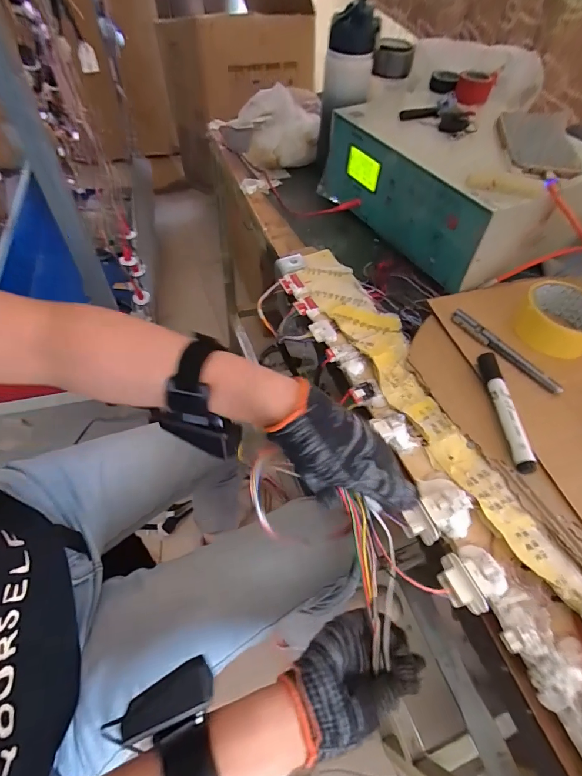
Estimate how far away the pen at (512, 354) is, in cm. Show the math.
Edge pixels: (453, 313), (558, 394)
True size across the view ≈ 15.0 cm
Size in the image = √((558 - 453)² + (394 - 313)²) = 133 px
Focal length ≈ 380 px
Distance = focal length · true size / size in the image = 380 · 15.0 / 133 = 42.9 cm
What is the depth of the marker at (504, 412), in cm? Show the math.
Edge pixels: (481, 353), (530, 474)
True size across the view ≈ 13.0 cm
Size in the image = √((530 - 481)² + (474 - 353)²) = 131 px
Distance = focal length · true size / size in the image = 380 · 13.0 / 131 = 37.7 cm
